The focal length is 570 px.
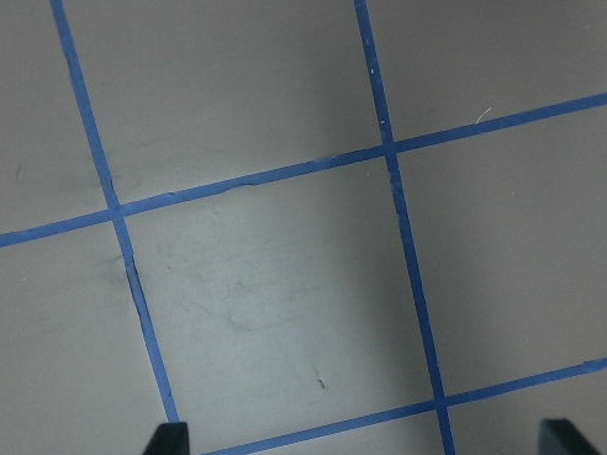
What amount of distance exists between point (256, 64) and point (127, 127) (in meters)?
0.12

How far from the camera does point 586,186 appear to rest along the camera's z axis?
1.637 ft

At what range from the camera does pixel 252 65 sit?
1.566 ft

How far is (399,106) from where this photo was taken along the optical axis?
0.48m

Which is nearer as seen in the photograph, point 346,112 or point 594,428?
point 346,112

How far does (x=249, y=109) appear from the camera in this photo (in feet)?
1.58

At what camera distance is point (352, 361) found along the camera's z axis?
518 mm

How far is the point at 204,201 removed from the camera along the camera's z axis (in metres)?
0.49

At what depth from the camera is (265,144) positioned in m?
0.49

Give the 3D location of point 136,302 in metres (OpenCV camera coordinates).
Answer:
(-0.147, 0.066, 0.505)

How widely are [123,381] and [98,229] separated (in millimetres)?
138

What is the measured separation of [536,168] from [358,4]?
0.21 metres

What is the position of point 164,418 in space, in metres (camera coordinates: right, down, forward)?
(-0.126, 0.174, 0.522)

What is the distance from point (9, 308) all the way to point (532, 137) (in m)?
0.48

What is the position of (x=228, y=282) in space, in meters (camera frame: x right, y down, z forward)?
(-0.066, 0.049, 0.504)

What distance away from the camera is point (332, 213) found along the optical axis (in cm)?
49.8

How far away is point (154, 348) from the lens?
511mm

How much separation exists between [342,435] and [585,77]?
1.266ft

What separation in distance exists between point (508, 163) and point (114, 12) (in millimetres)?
355

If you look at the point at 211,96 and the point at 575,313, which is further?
the point at 575,313

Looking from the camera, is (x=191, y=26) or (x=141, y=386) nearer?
(x=191, y=26)
